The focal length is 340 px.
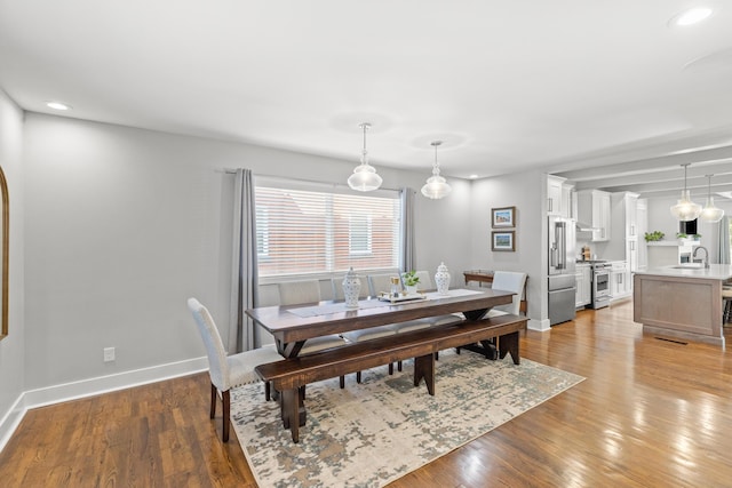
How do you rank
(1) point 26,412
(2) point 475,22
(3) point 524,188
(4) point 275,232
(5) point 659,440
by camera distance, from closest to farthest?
(2) point 475,22 → (5) point 659,440 → (1) point 26,412 → (4) point 275,232 → (3) point 524,188

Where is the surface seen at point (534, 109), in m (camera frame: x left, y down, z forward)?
(-1.47, -1.18, 2.99)

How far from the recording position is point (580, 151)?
4.41 m

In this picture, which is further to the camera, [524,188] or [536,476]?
[524,188]

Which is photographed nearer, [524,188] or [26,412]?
[26,412]

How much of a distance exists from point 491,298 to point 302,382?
2385 millimetres

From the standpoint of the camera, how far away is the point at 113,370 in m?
3.35

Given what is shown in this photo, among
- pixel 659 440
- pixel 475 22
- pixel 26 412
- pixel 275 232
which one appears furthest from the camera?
pixel 275 232

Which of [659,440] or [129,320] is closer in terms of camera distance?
[659,440]

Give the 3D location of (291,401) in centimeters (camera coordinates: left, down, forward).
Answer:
(54, 113, 246)

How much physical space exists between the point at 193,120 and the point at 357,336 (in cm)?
261

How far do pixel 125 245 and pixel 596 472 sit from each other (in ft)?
13.9

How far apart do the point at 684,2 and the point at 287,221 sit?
3.88m

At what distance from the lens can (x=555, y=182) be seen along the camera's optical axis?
5.70 m

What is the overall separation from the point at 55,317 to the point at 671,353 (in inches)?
264

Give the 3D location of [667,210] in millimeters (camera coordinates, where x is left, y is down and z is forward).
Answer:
(-7712, -849, 8773)

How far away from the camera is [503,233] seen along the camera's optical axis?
5895mm

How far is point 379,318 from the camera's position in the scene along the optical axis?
304cm

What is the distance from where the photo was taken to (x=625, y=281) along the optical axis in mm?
7926

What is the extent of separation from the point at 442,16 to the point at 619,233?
8077 mm

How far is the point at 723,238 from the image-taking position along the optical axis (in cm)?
926

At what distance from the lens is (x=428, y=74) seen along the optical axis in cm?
236

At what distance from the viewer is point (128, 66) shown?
7.41ft
